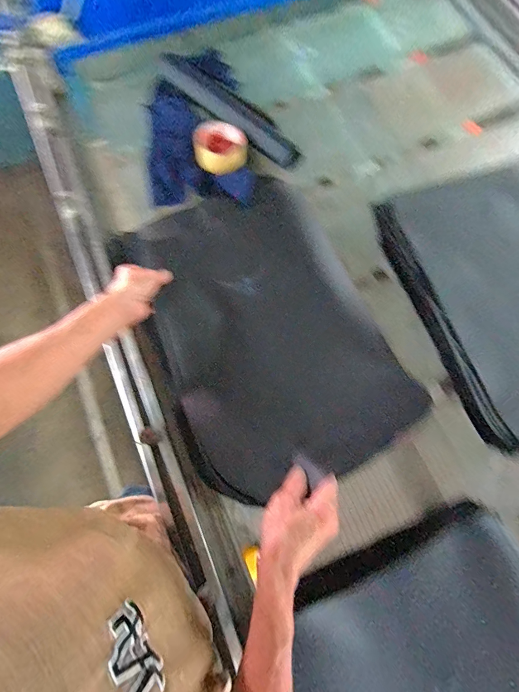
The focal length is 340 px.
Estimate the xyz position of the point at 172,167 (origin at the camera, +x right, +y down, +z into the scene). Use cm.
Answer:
(-16.8, -34.4, 64.8)

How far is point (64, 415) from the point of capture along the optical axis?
1.193m

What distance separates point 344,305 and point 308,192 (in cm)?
24.1

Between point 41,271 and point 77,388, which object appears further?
point 41,271

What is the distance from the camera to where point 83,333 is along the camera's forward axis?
41.7 cm

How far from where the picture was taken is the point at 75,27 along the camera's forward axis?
24.54 inches

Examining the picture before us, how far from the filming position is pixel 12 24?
2.091 feet

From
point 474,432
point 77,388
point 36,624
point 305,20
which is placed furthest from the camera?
point 77,388

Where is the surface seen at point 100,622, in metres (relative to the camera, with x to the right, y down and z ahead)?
(-0.110, 0.191, 0.233)

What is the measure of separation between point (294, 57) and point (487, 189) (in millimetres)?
487

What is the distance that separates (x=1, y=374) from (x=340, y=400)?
44.0 centimetres

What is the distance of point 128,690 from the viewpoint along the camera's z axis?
0.216 metres

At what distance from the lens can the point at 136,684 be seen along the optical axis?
0.224 m

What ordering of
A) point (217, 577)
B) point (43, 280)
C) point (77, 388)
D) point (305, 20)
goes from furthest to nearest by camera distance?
point (43, 280)
point (77, 388)
point (305, 20)
point (217, 577)

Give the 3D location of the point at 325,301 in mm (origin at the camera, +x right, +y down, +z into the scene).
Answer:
(114, -77, 581)

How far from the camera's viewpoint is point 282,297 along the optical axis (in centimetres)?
58.2

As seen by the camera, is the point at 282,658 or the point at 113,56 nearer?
the point at 282,658

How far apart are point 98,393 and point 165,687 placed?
1.103 meters

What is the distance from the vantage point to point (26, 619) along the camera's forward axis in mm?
191

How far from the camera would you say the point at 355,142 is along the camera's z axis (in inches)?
26.99

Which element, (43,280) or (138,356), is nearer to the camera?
(138,356)

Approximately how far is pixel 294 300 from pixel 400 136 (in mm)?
438

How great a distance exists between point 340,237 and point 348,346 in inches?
8.34
